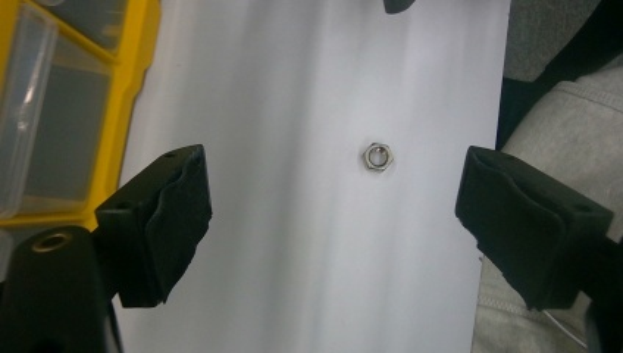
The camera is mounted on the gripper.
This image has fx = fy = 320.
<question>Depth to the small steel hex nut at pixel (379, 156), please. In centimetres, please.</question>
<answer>around 25.9 cm</answer>
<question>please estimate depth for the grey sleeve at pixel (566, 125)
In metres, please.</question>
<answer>around 0.276 m</answer>
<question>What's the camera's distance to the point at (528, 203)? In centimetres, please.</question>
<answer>around 7.4 cm</answer>
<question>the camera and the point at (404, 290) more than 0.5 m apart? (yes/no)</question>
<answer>no</answer>
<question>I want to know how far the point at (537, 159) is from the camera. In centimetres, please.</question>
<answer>around 28.4 cm</answer>
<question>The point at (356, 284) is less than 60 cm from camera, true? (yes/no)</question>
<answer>yes</answer>
